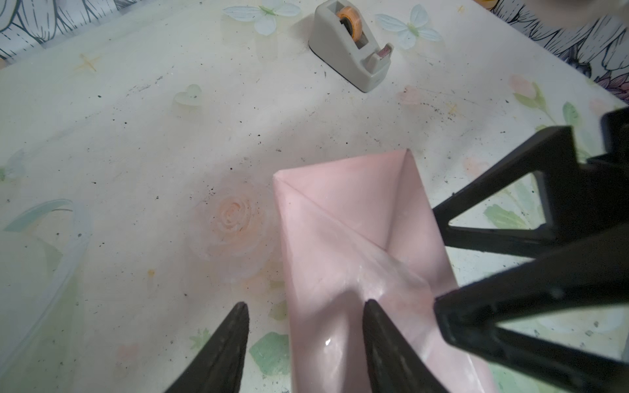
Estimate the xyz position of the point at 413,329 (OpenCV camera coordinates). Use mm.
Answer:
(44, 54, 90)

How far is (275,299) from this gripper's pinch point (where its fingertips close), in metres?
0.129

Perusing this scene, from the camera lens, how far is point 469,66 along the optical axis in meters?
0.354

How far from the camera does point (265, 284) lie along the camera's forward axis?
0.705ft

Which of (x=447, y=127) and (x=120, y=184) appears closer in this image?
(x=120, y=184)

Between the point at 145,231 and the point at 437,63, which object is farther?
the point at 437,63

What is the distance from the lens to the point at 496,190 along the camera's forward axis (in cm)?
11.6

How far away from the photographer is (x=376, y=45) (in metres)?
0.303

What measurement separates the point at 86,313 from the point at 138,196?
104 mm

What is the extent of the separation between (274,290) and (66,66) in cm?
36.6

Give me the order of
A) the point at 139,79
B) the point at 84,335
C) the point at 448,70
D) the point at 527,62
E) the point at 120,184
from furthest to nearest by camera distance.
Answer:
1. the point at 527,62
2. the point at 448,70
3. the point at 139,79
4. the point at 120,184
5. the point at 84,335

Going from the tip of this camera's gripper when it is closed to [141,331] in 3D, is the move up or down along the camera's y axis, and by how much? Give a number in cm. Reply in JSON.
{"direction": "down", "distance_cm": 6.5}

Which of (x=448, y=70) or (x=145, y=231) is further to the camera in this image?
(x=448, y=70)

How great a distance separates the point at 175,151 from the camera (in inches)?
9.94

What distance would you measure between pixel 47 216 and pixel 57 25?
10.64 inches

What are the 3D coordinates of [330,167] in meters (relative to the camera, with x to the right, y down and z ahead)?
(0.013, -0.011, 0.118)

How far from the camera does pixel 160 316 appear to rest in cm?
19.7

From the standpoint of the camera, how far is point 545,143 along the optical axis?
0.106 m

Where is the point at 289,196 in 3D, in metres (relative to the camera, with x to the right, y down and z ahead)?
(-0.008, 0.003, 0.106)

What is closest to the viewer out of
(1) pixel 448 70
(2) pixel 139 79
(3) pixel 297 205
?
(3) pixel 297 205

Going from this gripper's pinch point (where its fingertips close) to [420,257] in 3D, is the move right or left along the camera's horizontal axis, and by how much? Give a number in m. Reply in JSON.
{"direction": "right", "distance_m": 0.055}

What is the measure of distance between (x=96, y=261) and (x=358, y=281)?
0.813 ft

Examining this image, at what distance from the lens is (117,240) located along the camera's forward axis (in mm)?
215

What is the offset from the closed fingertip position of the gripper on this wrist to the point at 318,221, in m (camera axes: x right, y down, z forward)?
(0.006, -0.037, 0.009)

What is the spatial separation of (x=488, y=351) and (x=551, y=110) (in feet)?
1.462

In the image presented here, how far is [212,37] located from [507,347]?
0.406 m

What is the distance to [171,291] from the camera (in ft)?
0.672
